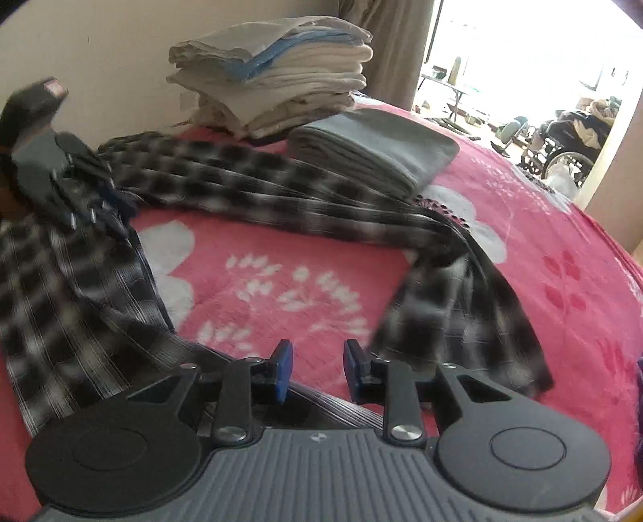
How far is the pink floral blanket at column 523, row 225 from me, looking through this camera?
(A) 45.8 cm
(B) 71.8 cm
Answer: (A) 45.8 cm
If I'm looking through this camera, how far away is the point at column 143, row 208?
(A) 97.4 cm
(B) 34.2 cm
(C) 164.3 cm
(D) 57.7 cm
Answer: (B) 34.2 cm
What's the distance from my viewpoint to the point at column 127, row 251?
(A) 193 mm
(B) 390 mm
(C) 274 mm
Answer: (C) 274 mm
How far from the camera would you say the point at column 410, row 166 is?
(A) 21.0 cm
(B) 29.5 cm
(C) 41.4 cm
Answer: (C) 41.4 cm
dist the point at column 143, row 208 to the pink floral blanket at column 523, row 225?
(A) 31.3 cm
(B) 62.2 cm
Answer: (B) 62.2 cm
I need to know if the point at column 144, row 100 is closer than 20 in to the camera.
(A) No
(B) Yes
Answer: (A) No
